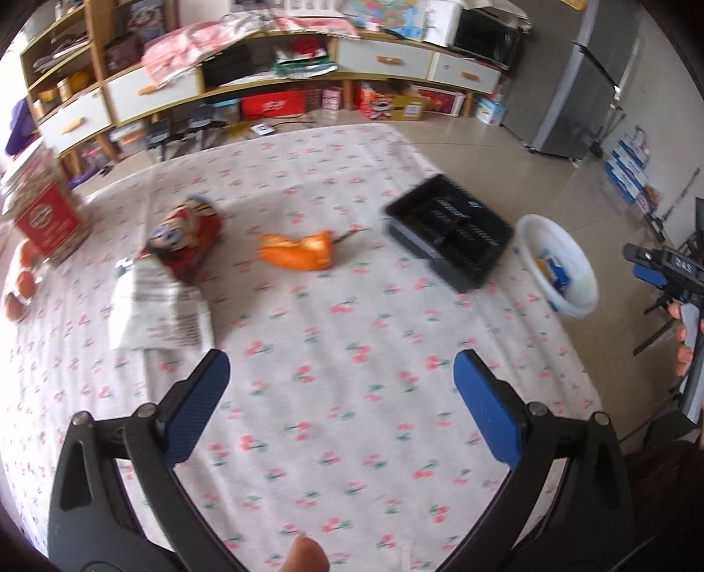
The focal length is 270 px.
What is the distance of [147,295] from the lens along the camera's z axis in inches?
6.76

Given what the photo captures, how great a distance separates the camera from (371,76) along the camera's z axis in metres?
0.951

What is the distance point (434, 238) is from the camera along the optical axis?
26.7cm

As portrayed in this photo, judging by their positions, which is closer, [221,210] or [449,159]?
[221,210]

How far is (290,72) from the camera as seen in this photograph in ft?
2.653

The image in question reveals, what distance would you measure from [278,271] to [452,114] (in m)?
1.551

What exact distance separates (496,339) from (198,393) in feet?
0.795

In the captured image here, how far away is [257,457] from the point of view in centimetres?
15.6

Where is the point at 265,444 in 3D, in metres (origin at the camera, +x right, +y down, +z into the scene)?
(-0.054, 0.120, 0.163)

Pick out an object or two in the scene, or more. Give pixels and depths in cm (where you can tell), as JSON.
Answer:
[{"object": "orange wrapper", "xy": [299, 255], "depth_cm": 23.3}, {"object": "white printed wrapper", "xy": [159, 313], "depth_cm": 17.5}, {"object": "red snack bag", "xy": [189, 238], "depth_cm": 20.4}, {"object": "red tin", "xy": [49, 220]}, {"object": "fridge", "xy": [568, 88]}, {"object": "cherry-print tablecloth", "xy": [352, 440], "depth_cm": 17.0}]

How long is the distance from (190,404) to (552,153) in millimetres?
1988

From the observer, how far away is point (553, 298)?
267 mm

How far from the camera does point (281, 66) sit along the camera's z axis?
80.4 centimetres

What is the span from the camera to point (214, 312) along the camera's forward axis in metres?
0.214

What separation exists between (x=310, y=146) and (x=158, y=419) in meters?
0.368

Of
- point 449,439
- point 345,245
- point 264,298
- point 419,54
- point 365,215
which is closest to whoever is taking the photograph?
point 449,439

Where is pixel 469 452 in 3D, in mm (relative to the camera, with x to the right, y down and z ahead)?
(103, 140, 164)

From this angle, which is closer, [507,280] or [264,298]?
[264,298]
